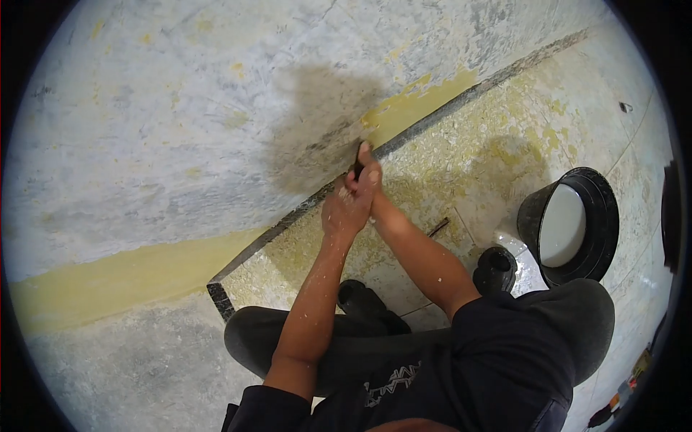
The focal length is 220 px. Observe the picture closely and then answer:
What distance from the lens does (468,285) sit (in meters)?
0.309

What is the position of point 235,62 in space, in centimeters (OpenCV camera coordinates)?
(-8.6, -12.5, 13.1)

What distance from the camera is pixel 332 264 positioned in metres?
0.357

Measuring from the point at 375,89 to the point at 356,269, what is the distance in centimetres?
51.3

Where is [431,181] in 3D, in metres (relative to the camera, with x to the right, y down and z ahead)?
(0.234, -0.092, 0.541)

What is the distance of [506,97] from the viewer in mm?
412

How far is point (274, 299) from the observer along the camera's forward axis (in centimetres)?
83.2

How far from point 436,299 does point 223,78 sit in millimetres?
434

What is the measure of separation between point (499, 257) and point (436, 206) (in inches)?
8.57

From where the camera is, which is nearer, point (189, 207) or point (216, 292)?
point (189, 207)

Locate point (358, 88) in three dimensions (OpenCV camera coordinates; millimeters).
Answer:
(21, -166, 251)

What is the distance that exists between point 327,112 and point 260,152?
104 mm

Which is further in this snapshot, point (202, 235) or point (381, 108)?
point (202, 235)

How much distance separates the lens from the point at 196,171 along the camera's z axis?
0.749 feet

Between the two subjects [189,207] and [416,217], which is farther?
[416,217]

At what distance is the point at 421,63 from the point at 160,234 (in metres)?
0.504

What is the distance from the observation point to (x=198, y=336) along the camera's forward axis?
0.737 metres

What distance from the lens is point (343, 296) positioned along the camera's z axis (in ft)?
2.135

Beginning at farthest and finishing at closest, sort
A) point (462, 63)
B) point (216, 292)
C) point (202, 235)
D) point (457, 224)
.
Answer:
point (216, 292) → point (457, 224) → point (202, 235) → point (462, 63)

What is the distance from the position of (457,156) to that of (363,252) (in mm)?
380

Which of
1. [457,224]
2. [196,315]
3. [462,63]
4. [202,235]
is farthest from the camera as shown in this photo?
[196,315]

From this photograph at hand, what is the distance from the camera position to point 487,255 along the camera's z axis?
0.479 m

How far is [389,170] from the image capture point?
1.909 feet
